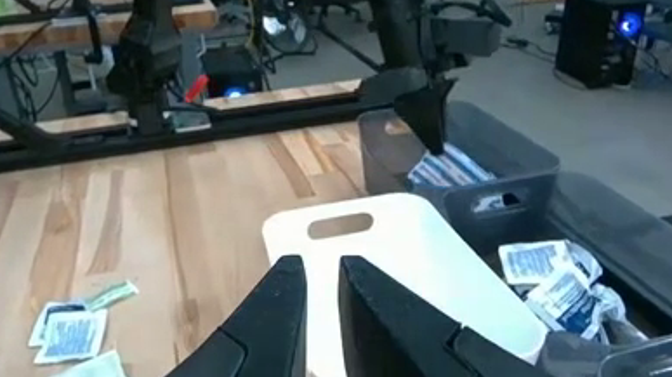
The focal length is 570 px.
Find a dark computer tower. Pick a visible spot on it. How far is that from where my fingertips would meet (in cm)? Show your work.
Where the fingertips would meet: at (335, 288), depth ≈ 10.9 cm
Dark computer tower: at (605, 16), depth ≈ 292.8 cm
Ahead = object depth − fingertip depth = 292.8 − 10.9 = 281.9 cm
Right of the fingertips ≈ 168.9 cm
Down from the fingertips ≈ -93.9 cm
Straight-line distance = √(ahead² + right² + down²) = √(281.9² + 168.9² + (-93.9)²) = 341.8 cm
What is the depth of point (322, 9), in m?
4.199
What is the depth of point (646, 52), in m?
3.123
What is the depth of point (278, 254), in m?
0.435
